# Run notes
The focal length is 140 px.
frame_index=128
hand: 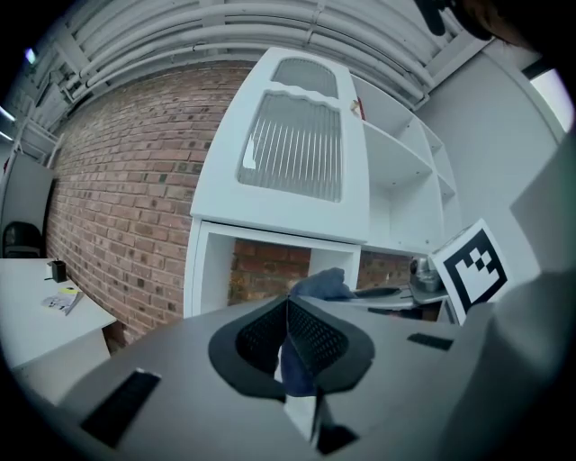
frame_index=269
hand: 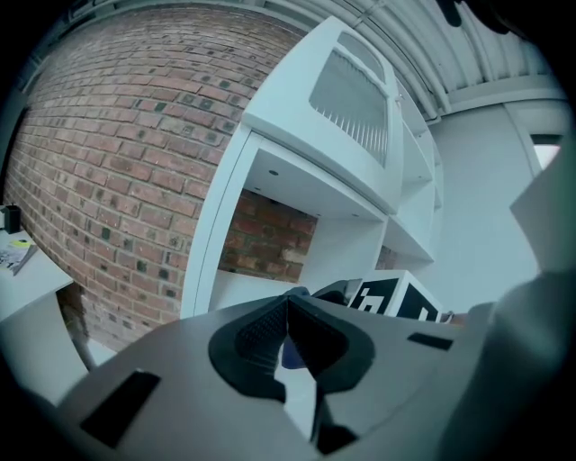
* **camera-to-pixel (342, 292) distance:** 178 millimetres.
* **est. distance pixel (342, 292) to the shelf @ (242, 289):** 210 millimetres.
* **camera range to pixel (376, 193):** 189 millimetres.
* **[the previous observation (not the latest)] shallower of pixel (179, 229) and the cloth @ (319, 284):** The cloth @ (319, 284).
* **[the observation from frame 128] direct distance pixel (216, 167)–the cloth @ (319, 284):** 227 millimetres.
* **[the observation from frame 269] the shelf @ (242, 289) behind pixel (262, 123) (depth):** 159 millimetres.
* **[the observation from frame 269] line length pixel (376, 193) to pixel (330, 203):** 82 millimetres.
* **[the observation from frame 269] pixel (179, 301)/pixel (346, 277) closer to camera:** Pixel (346, 277).
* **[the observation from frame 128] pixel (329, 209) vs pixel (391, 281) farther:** Pixel (391, 281).
